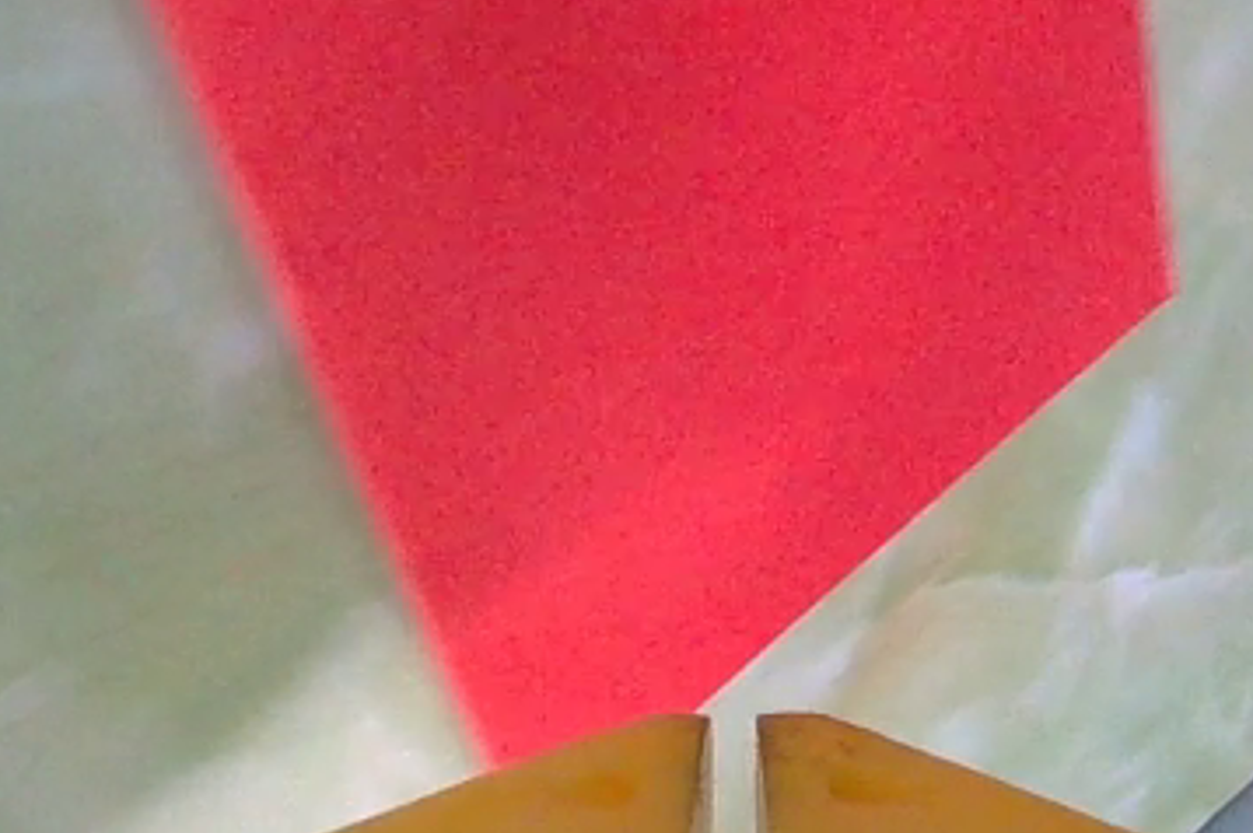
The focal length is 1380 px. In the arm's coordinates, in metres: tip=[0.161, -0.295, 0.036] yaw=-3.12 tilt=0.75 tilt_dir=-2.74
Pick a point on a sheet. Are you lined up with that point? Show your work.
Sheet: pixel (652, 57)
Where the gripper would land if lowered straight down: (532, 564)
Gap right in the picture ≈ 0.012 m
Gap up in the picture ≈ 0.042 m
Picture right, in the arm's axes = (cos(yaw), sin(yaw)) = (cos(-3.12), sin(-3.12)) = (-1.000, -0.022)
Picture up, in the arm's axes = (-sin(yaw), cos(yaw)) = (0.022, -1.000)
Move = gap right * picture right + gap up * picture up = 0.012 * (-1.000, -0.022) + 0.042 * (0.022, -1.000) = (-0.011, -0.042) m
Target = tip + move = (0.161, -0.295) + (-0.011, -0.042) = (0.150, -0.337) m
Distance to move = sqrt((-0.011)^2 + (-0.042)^2) = 0.043 m
Lined up (within 0.02 m)? 0.043 >= 0.02, so no
